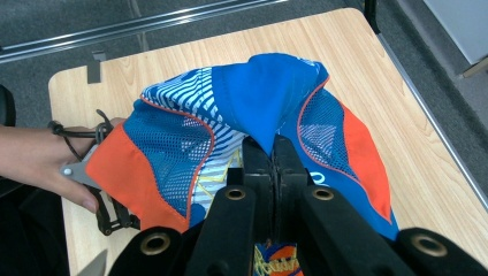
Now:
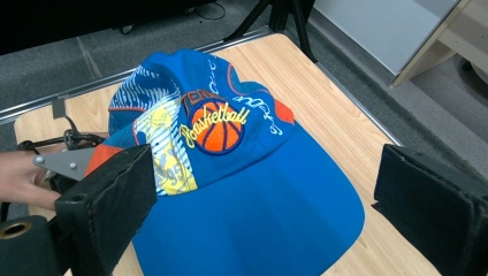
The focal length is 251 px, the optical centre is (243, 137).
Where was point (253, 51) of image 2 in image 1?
[318, 27]
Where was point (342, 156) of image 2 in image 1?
[398, 183]
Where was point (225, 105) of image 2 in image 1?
hidden
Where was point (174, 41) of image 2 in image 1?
out of view
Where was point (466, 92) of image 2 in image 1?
out of view
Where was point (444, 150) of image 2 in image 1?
out of view
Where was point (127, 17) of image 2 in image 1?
out of view
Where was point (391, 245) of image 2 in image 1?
out of view
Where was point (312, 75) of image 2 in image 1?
[383, 71]
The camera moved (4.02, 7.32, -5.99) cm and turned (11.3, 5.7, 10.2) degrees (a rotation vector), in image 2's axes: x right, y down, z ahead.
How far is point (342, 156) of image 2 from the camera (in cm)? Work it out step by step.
Match in image 1: (398, 183)
Lens distortion: small
With the camera's turn undone = (398, 183) rotated by (-11.3, -5.7, -10.2) degrees = (381, 206)
Parallax in y = 206 - 156 = 50 px
Pixels from centre = 206 - 137 = 69 px
Depth = (focal length · move down - pixels from centre · move ahead) / parallax = (251 · 7.32 - 69 · (-5.99)) / 50 = (1837.32 - (-413.31)) / 50 = 2250.63 / 50 = 45.0 cm
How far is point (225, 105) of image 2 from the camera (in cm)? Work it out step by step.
Match in image 1: hidden, so can't triangulate
Depth ≈ 15.4 cm
